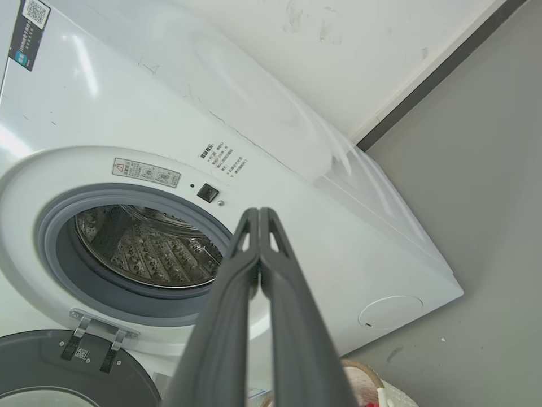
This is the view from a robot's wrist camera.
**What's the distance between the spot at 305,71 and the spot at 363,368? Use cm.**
Going straight from the spot at 305,71 to the spot at 363,368 covers 75.6 cm.

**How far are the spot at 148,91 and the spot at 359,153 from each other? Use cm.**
As the crow flies, the spot at 148,91 to the spot at 359,153 is 65.0 cm.

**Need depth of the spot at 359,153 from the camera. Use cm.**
The spot at 359,153 is at a depth of 79.9 cm.

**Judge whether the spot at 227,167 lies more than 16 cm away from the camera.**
yes

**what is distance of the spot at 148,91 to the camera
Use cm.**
Relative to the camera, the spot at 148,91 sits at a depth of 26.7 cm.

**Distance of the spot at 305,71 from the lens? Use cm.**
The distance from the camera to the spot at 305,71 is 82.3 cm.

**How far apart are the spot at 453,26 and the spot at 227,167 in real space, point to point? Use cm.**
Measured point to point, the spot at 453,26 and the spot at 227,167 are 82.5 cm apart.

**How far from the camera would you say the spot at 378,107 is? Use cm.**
Seen from the camera, the spot at 378,107 lies at a depth of 88.5 cm.

